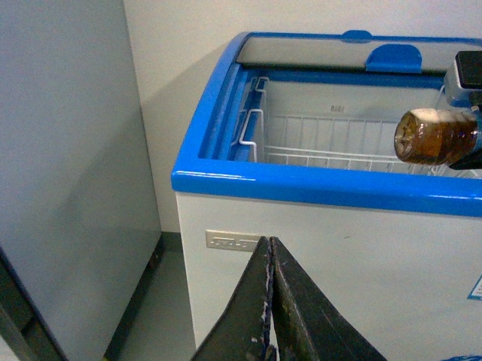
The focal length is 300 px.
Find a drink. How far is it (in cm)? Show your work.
Pixel: (432, 137)
Edges: (435, 165), (441, 109)
Apparent size = sqrt((441 - 435)^2 + (165 - 109)^2) = 56 px
Actual size ≈ 4.6 cm
Distance = focal length * actual size / apparent size = 300 * 4.6 / 56 = 24.6 cm
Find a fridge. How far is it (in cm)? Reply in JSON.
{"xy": [309, 188], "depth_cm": 26.4}
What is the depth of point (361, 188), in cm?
26.0
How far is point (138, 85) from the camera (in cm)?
84.7
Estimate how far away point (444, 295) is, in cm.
32.1
